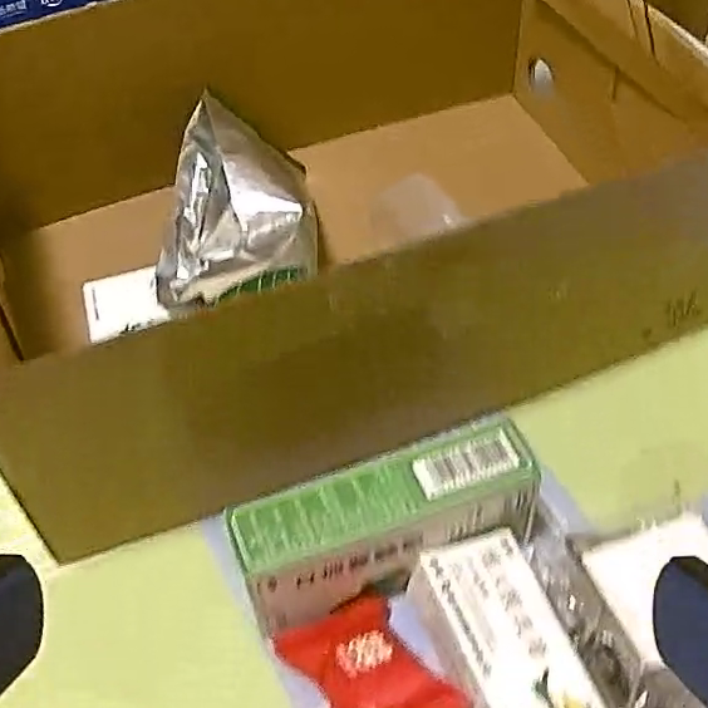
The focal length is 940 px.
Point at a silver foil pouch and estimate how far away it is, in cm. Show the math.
Pixel: (234, 221)
Opposite edges: (176, 201), (319, 232)
Size in the image = √((319 - 176)² + (232 - 201)²) = 146 px
True size ≈ 7.1 cm
Distance from the camera = focal length · true size / size in the image = 940 · 7.1 / 146 = 45.7 cm
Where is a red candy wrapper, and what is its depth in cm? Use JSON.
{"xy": [372, 667], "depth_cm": 32.0}
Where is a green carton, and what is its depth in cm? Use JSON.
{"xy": [384, 504], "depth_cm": 33.2}
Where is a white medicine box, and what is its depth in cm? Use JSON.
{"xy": [522, 679], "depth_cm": 31.0}
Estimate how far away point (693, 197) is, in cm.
36.2
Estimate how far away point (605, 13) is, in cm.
44.0
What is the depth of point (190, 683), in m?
0.34
